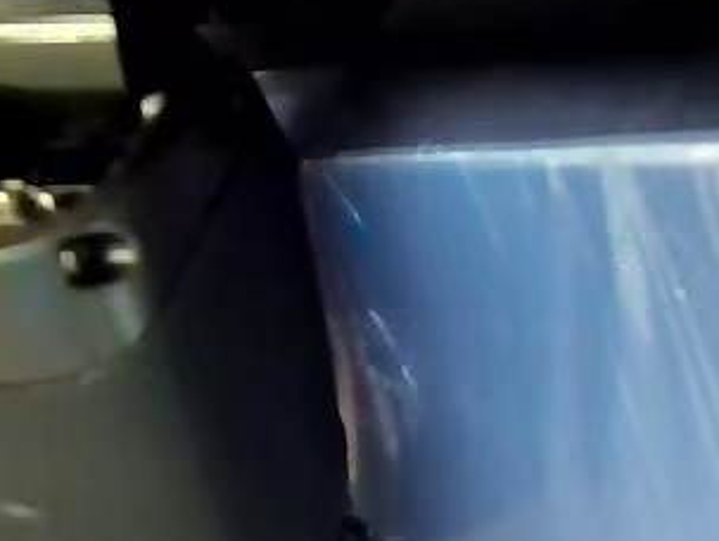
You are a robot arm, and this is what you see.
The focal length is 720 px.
**Where along the depth axis is the spot at (51,69), counting from the camera in centimetres? A rough figure will do.**
6

**Say the depth of the spot at (506,302). I need it in centimetres. A rough figure will do.**
7

**What's the z-distance of the spot at (81,485) from the camera in centimetres? A rough figure will do.**
6

**Please report the distance between the lens and the spot at (195,513). I need it in centimetres. A rough figure will do.**
6

**How far off is the spot at (51,69) from the spot at (402,193) in centimetres? A rough figure will do.**
3

**What is the distance between the camera and the spot at (421,105) in centimetres? A rough figure will do.**
7

**Work out how far the spot at (402,193) is from the camera's viewpoint. I need it in centimetres. A rough figure will do.**
7

